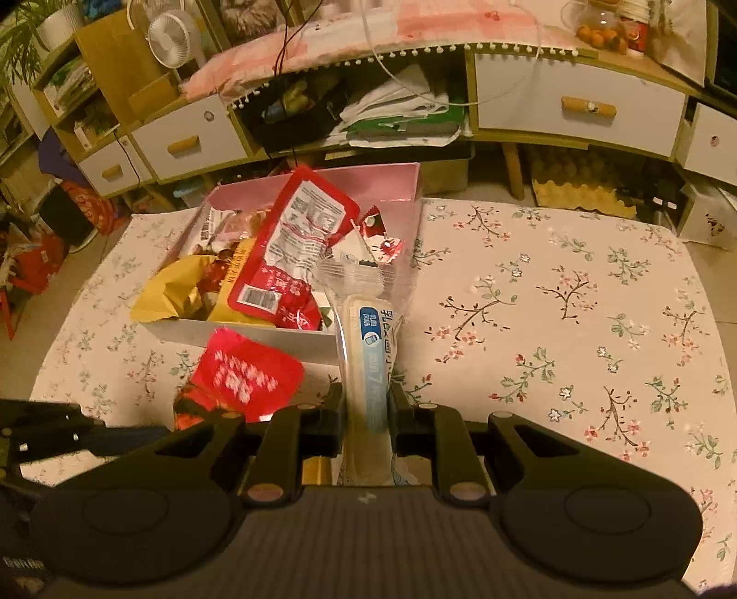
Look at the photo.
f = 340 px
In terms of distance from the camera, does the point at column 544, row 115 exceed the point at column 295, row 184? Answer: yes
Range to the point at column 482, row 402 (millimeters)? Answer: 211 millimetres
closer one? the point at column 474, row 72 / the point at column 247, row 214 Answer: the point at column 247, row 214
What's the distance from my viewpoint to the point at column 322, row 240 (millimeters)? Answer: 298 millimetres
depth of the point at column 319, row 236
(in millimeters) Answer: 298 millimetres
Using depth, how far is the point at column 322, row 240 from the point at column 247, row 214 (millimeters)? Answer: 83 millimetres
